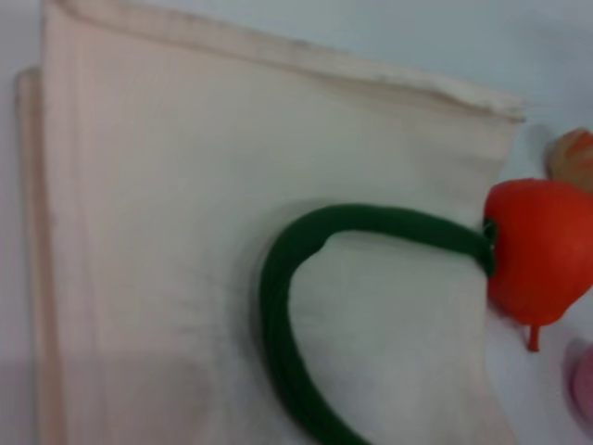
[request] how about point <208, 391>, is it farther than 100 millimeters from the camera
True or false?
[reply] True
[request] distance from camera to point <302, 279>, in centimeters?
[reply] Approximately 25.5 centimeters
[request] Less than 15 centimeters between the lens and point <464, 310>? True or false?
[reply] False
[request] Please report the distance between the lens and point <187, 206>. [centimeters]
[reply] Approximately 22.6 centimeters
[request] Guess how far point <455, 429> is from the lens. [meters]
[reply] Approximately 0.292 meters
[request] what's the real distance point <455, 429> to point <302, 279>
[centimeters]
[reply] Approximately 11.8 centimeters
